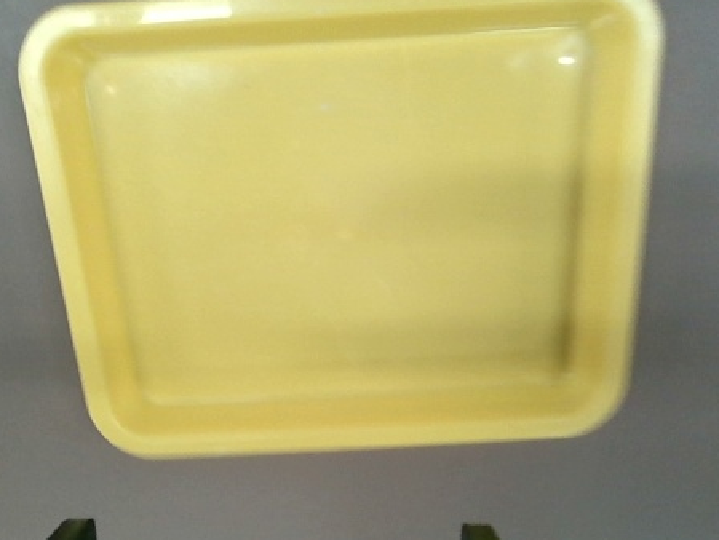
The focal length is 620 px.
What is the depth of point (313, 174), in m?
0.365
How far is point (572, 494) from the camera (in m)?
0.436
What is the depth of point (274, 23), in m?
0.322
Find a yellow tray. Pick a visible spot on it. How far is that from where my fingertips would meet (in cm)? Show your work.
Where the fingertips would meet: pixel (284, 535), depth ≈ 16.4 cm
Yellow tray: pixel (347, 208), depth ≈ 37.2 cm
Ahead = object depth - fingertip depth = 37.2 - 16.4 = 20.8 cm
Right of the fingertips ≈ 2.4 cm
Down from the fingertips ≈ -12.1 cm
Total distance = √(ahead² + right² + down²) = √(20.8² + 2.4² + (-12.1)²) = 24.2 cm
